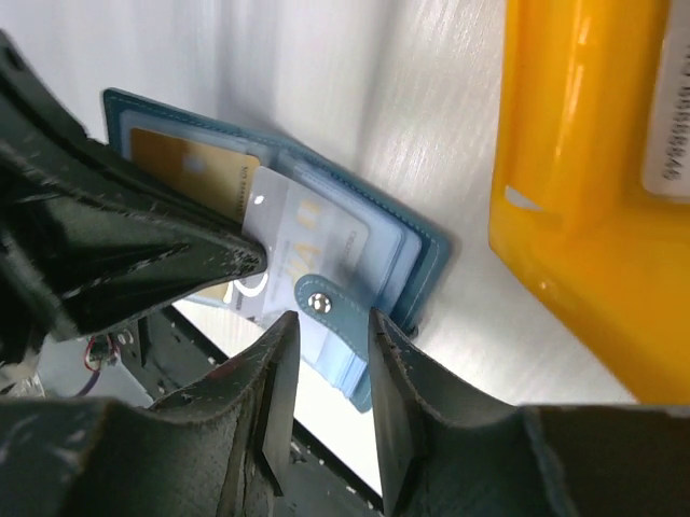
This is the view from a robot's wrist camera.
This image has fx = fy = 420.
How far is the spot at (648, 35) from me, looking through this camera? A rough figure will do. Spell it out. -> Eight centimetres
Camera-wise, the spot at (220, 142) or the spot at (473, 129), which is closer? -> The spot at (473, 129)
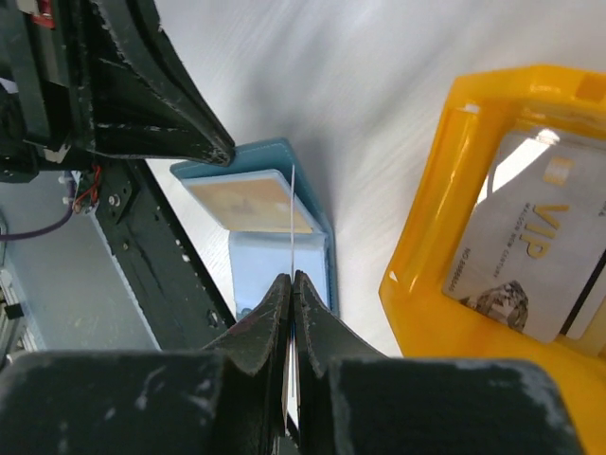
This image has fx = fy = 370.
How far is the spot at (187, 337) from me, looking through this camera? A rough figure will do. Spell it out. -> Thirty-eight centimetres
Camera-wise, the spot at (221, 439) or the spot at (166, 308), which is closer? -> The spot at (221, 439)
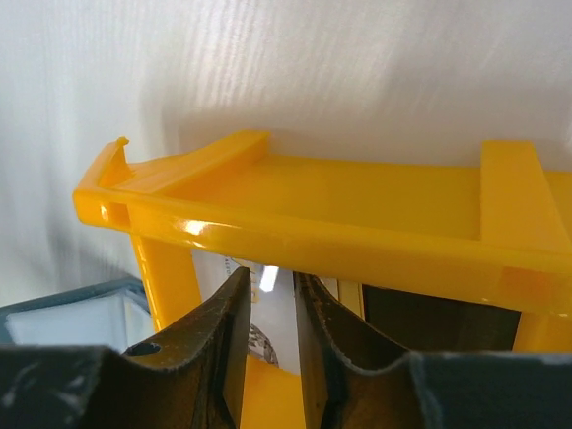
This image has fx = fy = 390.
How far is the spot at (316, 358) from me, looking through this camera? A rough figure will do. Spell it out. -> Eight centimetres
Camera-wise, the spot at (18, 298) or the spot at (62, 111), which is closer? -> The spot at (62, 111)
